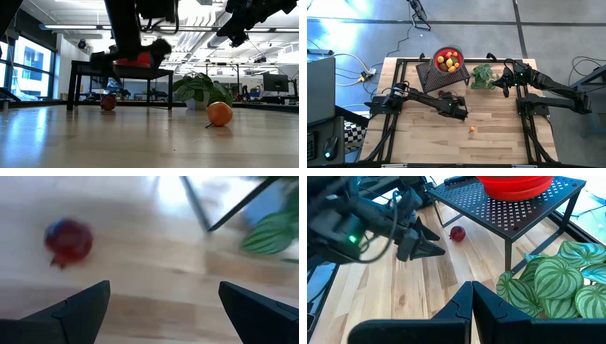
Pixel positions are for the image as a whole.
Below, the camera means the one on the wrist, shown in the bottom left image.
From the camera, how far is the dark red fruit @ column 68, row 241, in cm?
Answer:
14.9
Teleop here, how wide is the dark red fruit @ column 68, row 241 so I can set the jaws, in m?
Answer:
0.043
